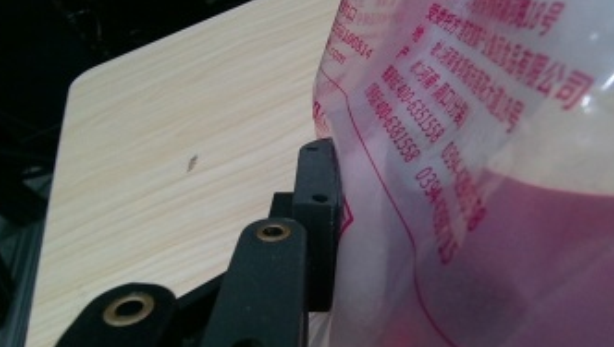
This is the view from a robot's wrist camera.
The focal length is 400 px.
Depth of point (134, 226) from the viewer?
0.267 m
How far does the camera sit from point (106, 35)?
1.692 m
How far does the camera sit from point (54, 6)?
1.181 m
So how far away from us is point (315, 240) in this picture?
0.086 m
